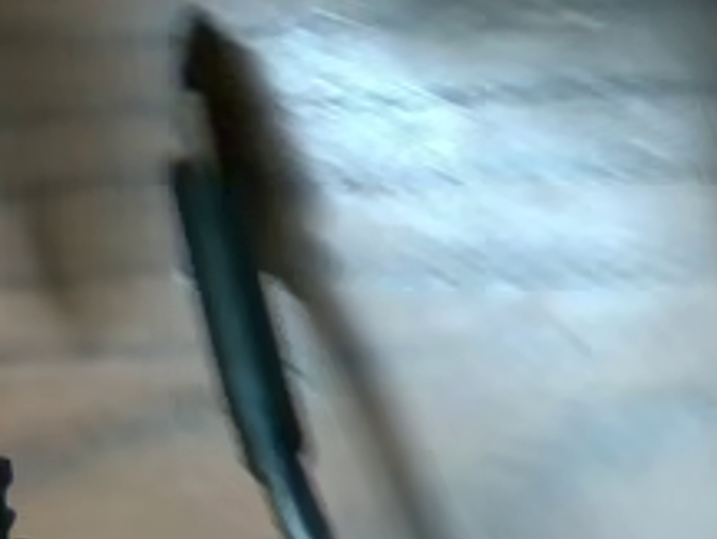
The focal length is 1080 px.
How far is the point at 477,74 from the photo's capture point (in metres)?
0.092

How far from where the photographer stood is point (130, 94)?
0.095 meters

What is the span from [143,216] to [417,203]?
27mm

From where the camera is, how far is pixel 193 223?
98mm

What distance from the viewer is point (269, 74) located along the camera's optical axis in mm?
93

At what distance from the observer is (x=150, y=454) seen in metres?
0.126

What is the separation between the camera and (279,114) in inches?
3.77

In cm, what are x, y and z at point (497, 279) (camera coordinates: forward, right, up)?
(10.7, 1.4, -0.1)

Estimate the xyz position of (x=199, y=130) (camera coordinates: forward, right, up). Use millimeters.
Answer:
(97, -14, 13)

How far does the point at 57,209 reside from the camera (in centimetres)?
10.4

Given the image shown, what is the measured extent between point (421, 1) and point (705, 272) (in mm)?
40

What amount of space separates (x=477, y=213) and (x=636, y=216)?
15 millimetres

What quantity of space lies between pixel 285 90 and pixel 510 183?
0.074 ft

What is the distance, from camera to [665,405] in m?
0.116

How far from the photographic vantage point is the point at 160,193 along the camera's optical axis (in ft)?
0.335

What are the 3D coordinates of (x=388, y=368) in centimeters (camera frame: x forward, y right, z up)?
(11.5, 0.3, -1.0)

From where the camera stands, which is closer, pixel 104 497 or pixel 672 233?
pixel 672 233

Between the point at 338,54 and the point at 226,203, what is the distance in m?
0.018

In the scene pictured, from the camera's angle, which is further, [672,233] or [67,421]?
[67,421]

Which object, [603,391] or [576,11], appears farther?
[603,391]

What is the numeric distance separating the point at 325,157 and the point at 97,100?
0.069 ft
